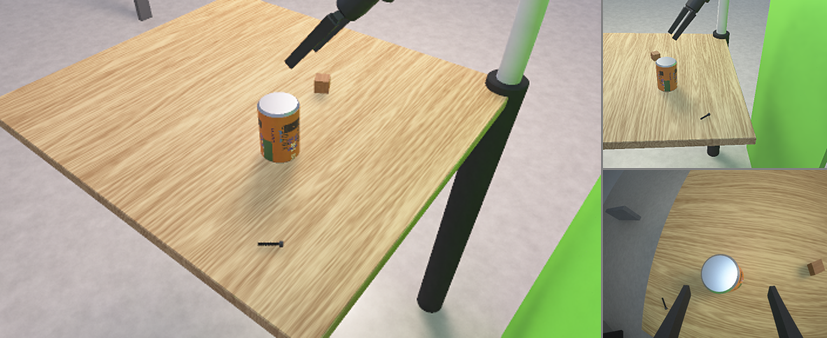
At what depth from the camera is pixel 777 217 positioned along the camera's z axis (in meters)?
0.331

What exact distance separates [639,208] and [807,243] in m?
2.457

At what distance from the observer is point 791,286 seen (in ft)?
0.916

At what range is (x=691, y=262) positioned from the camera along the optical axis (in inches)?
14.70

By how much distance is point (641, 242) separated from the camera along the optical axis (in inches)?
67.37

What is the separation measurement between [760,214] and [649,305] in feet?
1.519

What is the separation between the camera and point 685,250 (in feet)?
1.274

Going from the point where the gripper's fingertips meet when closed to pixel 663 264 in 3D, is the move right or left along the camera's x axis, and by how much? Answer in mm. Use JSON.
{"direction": "left", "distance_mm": 188}

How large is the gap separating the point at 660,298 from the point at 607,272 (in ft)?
8.119

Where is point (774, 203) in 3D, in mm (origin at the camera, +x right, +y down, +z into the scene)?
(179, -157, 344)

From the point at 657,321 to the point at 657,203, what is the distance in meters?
1.927

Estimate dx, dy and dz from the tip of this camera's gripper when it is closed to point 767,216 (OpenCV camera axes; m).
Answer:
(0.134, -0.154, 0.201)

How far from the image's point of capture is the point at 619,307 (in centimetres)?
160.1

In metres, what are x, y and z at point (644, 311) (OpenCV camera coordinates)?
(-0.256, 0.203, 0.385)

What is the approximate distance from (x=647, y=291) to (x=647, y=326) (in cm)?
12.9

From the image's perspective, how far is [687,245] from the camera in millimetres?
392

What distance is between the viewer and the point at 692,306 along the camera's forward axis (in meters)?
0.341

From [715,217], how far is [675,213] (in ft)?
0.535

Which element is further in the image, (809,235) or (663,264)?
(663,264)

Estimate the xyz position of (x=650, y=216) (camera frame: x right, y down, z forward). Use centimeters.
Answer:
(-101.1, -57.5, 179.1)

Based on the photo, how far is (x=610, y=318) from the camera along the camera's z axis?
163.9cm

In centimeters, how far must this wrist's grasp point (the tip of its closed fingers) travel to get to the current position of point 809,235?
30.5

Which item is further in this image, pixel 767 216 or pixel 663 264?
pixel 663 264
